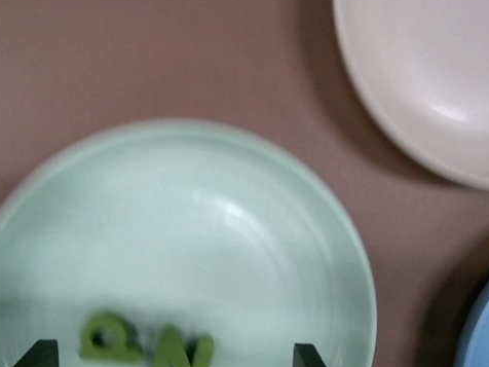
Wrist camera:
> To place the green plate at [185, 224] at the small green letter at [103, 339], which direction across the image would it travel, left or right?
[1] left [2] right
1
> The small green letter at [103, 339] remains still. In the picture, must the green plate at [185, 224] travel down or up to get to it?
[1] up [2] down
2
